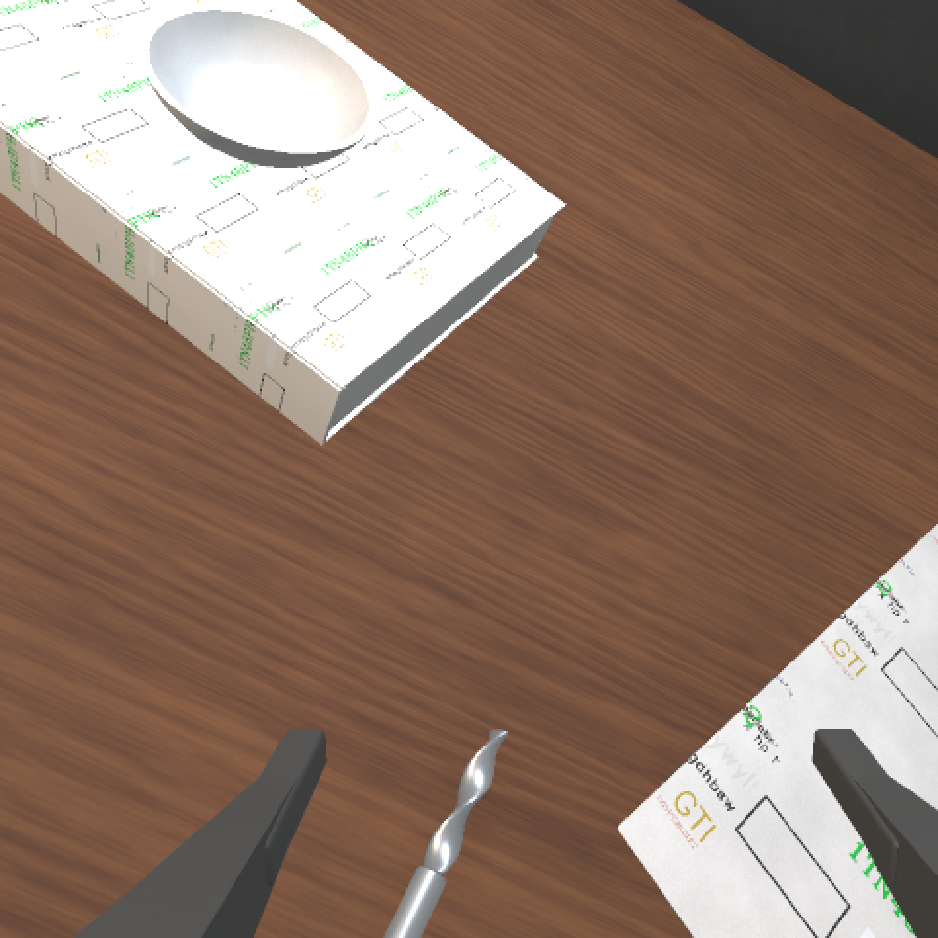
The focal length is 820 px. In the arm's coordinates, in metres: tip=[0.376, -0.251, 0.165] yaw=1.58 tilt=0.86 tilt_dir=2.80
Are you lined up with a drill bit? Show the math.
Drill bit: at (444, 845)
Where the gripper would land if lowered straight down: (420, 846)
Error right in the image ≈ 0.005 m
Error up in the image ≈ 0.000 m
Image right, in the arm's axes = (cos(yaw), sin(yaw)) = (cos(1.58), sin(1.58)) = (-0.009, 1.000)
Image up, in the arm's axes = (-sin(yaw), cos(yaw)) = (-1.000, -0.009)
Move = error right * image right + error up * image up = 0.005 * (-0.009, 1.000) + 0.000 * (-1.000, -0.009) = (0.000, 0.005) m
Goal = tip + move = (0.376, -0.251) + (0.000, 0.005) = (0.376, -0.246) m
Distance to move = sqrt(0.000^2 + 0.005^2) = 0.005 m
Lined up (within 0.02 m)? 0.005 < 0.02, so yes
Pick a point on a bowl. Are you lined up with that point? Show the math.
Bowl: at (256, 85)
Where the gripper would land if lowered straight down: (420, 846)
Error right in the image ≈ -0.098 m
Error up in the image ≈ 0.271 m
Image right, in the arm's axes = (cos(yaw), sin(yaw)) = (cos(1.58), sin(1.58)) = (-0.009, 1.000)
Image up, in the arm's axes = (-sin(yaw), cos(yaw)) = (-1.000, -0.009)
Move = error right * image right + error up * image up = -0.098 * (-0.009, 1.000) + 0.271 * (-1.000, -0.009) = (-0.270, -0.100) m
Goal = tip + move = (0.376, -0.251) + (-0.270, -0.100) = (0.106, -0.351) m
Distance to move = sqrt((-0.270)^2 + (-0.100)^2) = 0.288 m
Lined up (within 0.02 m)? 0.288 >= 0.02, so no
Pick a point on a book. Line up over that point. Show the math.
Book: at (221, 225)
Where the gripper would land if lowered straight down: (420, 846)
Error right in the image ≈ -0.094 m
Error up in the image ≈ 0.190 m
Image right, in the arm's axes = (cos(yaw), sin(yaw)) = (cos(1.58), sin(1.58)) = (-0.009, 1.000)
Image up, in the arm's axes = (-sin(yaw), cos(yaw)) = (-1.000, -0.009)
Move = error right * image right + error up * image up = -0.094 * (-0.009, 1.000) + 0.190 * (-1.000, -0.009) = (-0.189, -0.096) m
Goal = tip + move = (0.376, -0.251) + (-0.189, -0.096) = (0.187, -0.347) m
Distance to move = sqrt((-0.189)^2 + (-0.096)^2) = 0.212 m
Lined up before the move (within 0.02 m)? 0.212 >= 0.02, so no
